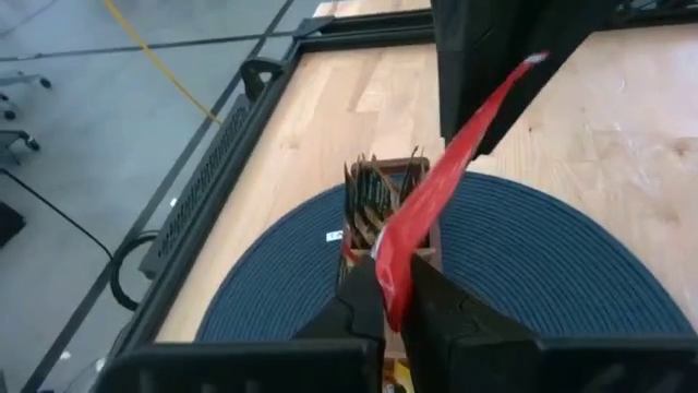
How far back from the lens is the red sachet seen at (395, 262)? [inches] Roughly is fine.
That's 4in.
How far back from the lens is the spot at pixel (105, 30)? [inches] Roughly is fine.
That's 125in.
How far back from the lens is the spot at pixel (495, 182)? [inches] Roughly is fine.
That's 14in.
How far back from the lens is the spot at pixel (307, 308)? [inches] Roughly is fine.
That's 12in.
